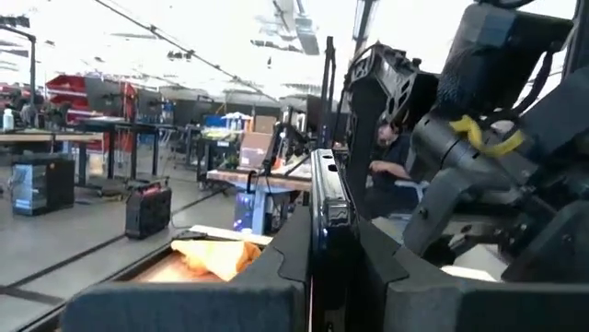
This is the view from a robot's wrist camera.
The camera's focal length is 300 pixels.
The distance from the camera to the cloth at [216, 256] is 0.6 m.
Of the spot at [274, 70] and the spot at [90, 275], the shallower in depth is the spot at [90, 275].
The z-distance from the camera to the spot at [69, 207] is 3.4 m.
